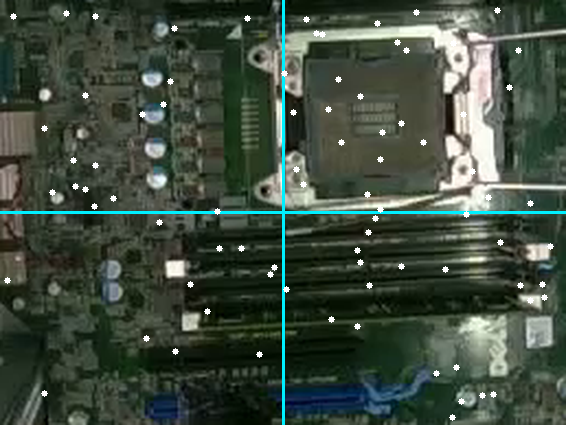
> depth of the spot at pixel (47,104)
34.6 cm.
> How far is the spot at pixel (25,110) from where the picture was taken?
32.0 cm.
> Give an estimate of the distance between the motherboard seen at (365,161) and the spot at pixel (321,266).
4.8 cm.
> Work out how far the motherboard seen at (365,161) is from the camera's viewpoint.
36.6 cm.
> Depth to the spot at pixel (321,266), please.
36.8 cm.
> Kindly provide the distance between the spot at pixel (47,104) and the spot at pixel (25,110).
2.7 cm.
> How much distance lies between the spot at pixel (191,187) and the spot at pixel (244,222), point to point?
2.6 cm.
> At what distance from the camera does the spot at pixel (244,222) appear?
36.2 cm.
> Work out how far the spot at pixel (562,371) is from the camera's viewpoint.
38.8 cm.
